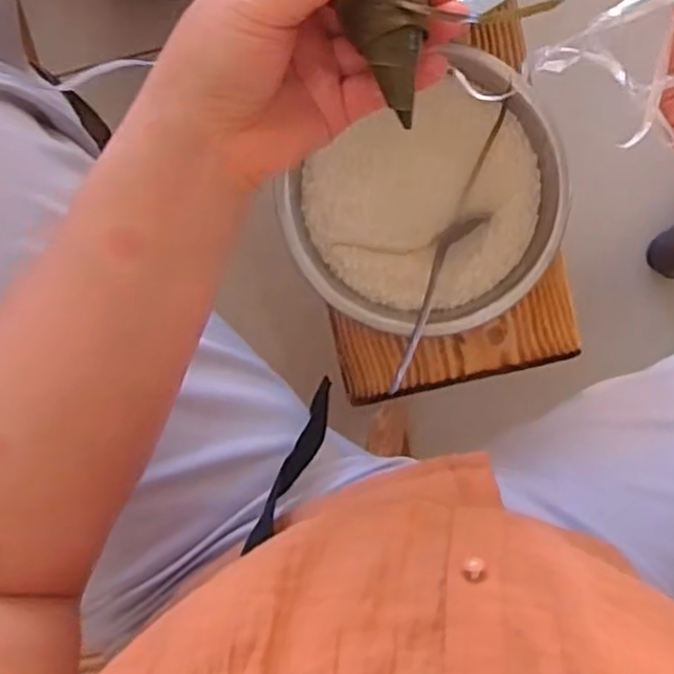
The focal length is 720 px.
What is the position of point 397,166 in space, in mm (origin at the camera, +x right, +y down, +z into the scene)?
(45, -123, 508)

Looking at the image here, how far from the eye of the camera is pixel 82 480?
29.5cm

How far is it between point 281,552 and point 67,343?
113 millimetres

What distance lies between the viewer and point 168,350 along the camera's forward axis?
11.95 inches

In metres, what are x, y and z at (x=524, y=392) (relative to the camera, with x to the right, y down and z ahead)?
(0.249, 0.072, 0.930)

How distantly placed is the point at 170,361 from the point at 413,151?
0.273 metres

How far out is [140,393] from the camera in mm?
300

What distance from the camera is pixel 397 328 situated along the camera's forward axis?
0.491m

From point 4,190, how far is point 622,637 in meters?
0.387

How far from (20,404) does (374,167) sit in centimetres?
30.5

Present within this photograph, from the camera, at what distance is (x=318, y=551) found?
30.3cm

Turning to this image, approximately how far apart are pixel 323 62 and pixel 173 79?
0.073 metres

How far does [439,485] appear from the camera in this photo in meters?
0.402

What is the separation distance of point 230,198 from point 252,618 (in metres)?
0.156

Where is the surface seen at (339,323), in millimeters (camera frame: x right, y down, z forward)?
(4, -12, 578)

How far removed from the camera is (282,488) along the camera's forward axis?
1.445 ft

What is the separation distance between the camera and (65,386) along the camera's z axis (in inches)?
11.14

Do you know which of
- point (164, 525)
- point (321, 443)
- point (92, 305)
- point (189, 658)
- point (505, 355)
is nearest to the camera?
point (189, 658)

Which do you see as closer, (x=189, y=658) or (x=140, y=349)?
(x=189, y=658)

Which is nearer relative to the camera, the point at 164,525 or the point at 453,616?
the point at 453,616

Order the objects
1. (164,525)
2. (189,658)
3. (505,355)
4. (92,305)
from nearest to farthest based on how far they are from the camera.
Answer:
(189,658) → (92,305) → (164,525) → (505,355)

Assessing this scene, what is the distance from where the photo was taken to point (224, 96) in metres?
0.273

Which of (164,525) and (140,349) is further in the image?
(164,525)
